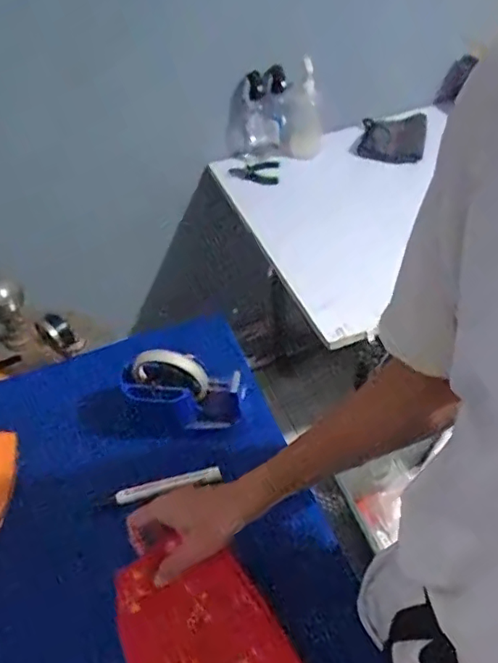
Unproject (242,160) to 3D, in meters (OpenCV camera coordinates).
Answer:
(-0.014, -0.374, 1.252)

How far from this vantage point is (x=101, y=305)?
3.978 ft

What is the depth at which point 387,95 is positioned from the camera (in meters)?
1.306

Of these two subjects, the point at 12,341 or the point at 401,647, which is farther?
the point at 12,341

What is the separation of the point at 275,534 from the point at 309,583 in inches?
2.25

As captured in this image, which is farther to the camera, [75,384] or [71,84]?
[75,384]

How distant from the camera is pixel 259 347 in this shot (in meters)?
1.249

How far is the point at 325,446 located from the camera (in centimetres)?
52.3

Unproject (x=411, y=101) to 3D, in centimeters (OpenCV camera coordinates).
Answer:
(38.0, -53.8, 134.4)

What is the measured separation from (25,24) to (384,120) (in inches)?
43.48

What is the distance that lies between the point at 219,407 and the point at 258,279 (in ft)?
1.766

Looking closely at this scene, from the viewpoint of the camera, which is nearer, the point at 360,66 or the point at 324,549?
the point at 324,549

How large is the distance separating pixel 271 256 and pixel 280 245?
0.106ft

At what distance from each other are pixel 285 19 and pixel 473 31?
54.2 cm

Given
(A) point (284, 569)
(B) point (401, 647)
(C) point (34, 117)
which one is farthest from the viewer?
(A) point (284, 569)

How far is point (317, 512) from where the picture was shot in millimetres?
601

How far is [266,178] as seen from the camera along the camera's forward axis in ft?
3.975

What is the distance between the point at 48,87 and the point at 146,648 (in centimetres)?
49.4

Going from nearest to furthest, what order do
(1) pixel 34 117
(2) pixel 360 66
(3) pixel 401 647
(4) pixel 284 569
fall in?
1. (3) pixel 401 647
2. (1) pixel 34 117
3. (4) pixel 284 569
4. (2) pixel 360 66

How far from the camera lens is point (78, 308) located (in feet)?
3.779

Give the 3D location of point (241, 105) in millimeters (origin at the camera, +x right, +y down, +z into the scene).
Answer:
(-17, -478, 1213)

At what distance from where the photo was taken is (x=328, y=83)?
1.186m

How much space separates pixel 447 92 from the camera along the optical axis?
1.362 m
